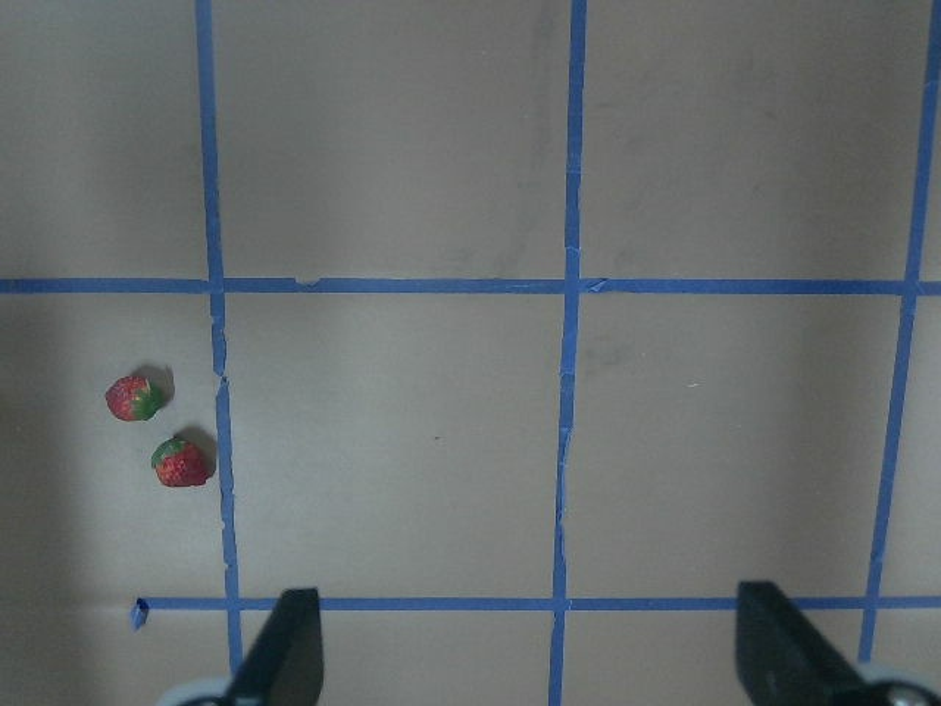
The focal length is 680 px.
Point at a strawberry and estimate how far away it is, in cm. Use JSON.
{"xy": [178, 462], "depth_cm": 46.1}
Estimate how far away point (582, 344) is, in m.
0.478
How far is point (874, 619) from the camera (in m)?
0.515
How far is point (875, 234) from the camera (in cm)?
46.7
